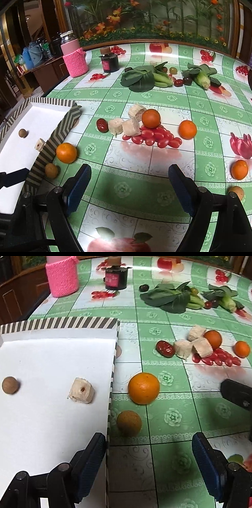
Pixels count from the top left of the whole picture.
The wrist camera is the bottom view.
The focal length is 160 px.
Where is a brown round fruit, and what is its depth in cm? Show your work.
Pixel: (129, 423)
Opposite edges: (116, 423), (142, 423)
Size in pixels = 142 − 116 = 26 px
True size ≈ 2.4 cm
Depth = focal length × true size ÷ size in pixels = 160 × 2.4 ÷ 26 = 14.8 cm
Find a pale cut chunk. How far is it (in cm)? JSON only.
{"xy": [82, 390], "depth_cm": 14.9}
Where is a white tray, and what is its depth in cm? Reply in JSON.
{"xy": [58, 323], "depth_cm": 19.1}
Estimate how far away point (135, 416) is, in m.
0.15
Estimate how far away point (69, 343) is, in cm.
20.5
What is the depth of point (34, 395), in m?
0.15
